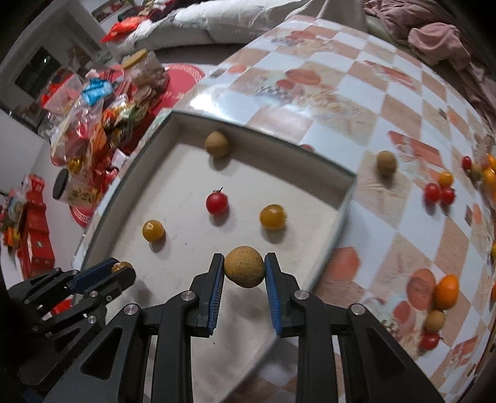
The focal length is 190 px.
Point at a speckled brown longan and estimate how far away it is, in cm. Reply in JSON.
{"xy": [243, 263], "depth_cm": 10.9}
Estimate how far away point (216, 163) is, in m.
0.19
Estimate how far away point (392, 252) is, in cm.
13.6
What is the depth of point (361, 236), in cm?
14.8
